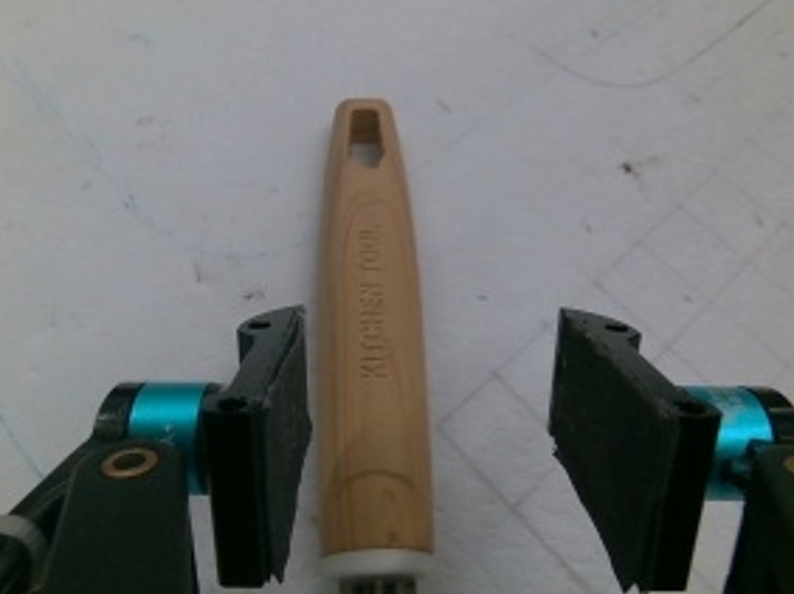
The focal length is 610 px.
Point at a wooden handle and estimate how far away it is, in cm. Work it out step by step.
Location: (373, 406)
Edges: (320, 329), (422, 325)
Size in pixels = √((422 - 320)² + (329 - 325)²) = 102 px
Actual size ≈ 2.2 cm
Distance = focal length · actual size / size in pixels = 610 · 2.2 / 102 = 13.2 cm
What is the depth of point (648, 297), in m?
0.16
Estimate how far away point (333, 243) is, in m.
0.14
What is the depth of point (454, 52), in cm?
19.6
